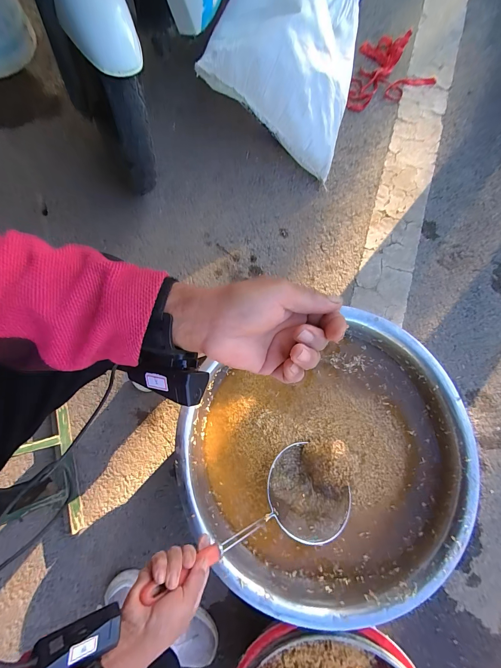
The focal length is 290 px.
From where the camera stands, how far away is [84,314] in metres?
0.218

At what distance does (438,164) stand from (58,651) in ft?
3.941

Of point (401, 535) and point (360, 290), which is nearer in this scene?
point (401, 535)

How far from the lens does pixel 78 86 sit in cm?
73.7

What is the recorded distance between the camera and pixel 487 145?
2.748 feet

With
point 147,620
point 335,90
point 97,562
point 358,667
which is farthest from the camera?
point 335,90

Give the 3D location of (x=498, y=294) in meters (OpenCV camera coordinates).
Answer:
(0.658, -0.104, 0.757)

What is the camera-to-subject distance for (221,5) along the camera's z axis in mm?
691

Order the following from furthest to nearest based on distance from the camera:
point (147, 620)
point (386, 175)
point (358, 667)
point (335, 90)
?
point (386, 175), point (335, 90), point (358, 667), point (147, 620)

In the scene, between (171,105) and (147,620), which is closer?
(147,620)

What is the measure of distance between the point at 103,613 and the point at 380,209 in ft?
3.154

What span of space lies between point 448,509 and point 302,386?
344 mm

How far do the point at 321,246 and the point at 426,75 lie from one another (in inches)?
25.99

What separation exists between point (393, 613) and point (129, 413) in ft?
2.111

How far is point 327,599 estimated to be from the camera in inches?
20.02

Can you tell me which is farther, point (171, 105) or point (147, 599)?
point (171, 105)

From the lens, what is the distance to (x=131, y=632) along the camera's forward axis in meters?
0.312

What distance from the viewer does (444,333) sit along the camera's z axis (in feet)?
2.428

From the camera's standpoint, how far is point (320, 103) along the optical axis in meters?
0.700

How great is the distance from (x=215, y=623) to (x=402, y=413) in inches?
23.47

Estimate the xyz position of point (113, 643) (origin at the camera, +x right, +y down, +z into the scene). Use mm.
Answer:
(-138, 311, 287)

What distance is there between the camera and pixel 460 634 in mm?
609

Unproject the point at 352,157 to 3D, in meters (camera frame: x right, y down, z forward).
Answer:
(0.298, -0.512, 0.828)
